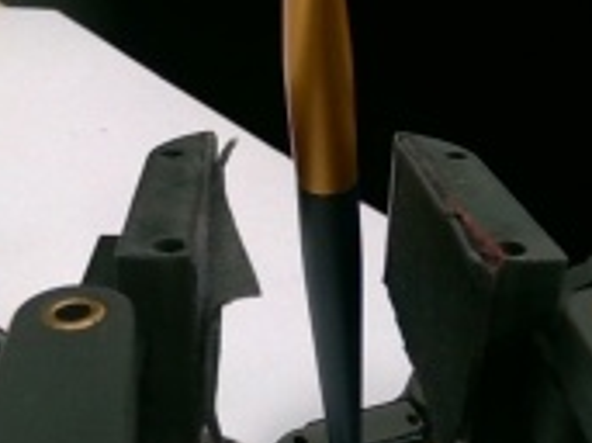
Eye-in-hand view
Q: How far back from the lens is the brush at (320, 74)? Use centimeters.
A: roughly 7.7 centimeters
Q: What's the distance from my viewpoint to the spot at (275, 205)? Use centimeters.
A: roughly 47.6 centimeters
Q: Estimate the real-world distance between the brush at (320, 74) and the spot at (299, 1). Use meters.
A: roughly 0.008 meters
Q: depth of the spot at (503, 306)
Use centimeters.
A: roughly 7.5 centimeters
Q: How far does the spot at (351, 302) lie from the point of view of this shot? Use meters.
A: roughly 0.094 meters
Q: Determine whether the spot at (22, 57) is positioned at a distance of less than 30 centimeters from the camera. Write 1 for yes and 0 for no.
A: 0
